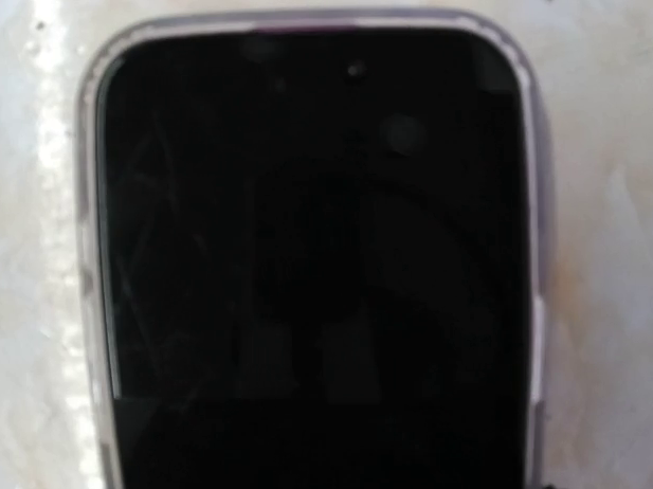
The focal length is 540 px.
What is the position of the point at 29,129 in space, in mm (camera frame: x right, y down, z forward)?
(-55, -21, 91)

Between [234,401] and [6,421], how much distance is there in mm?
50

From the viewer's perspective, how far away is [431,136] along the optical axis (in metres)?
0.08

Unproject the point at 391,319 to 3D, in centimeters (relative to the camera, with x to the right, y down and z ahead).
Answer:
(1.0, 1.1, 8.2)

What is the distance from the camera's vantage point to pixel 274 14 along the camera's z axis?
9.2 centimetres

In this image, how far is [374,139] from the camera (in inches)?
3.17

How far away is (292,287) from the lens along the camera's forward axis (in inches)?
3.19

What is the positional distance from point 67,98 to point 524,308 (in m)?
0.09

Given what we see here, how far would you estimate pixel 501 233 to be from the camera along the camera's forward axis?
0.08 m

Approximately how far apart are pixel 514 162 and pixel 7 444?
107 millimetres

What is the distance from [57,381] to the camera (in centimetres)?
9.3

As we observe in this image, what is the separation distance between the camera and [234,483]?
0.272 feet

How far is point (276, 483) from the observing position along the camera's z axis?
0.08 metres

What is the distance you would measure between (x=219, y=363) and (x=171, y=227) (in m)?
0.02

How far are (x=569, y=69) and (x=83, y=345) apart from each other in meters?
0.10

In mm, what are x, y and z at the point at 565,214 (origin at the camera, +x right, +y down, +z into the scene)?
(45, -6, 97)

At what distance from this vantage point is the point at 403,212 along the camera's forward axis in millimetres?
82

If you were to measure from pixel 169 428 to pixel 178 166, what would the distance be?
0.137 feet
